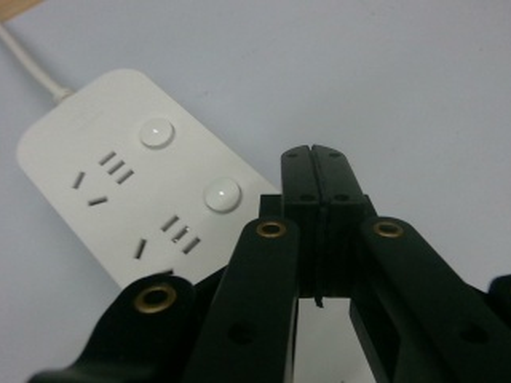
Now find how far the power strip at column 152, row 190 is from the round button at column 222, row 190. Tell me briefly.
Straight line: 2.9 centimeters.
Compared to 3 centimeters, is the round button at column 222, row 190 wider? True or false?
False
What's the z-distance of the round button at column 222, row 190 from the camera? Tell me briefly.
Somewhere near 13.9 centimeters.
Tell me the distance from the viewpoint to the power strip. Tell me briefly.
I'd estimate 14.1 centimeters.
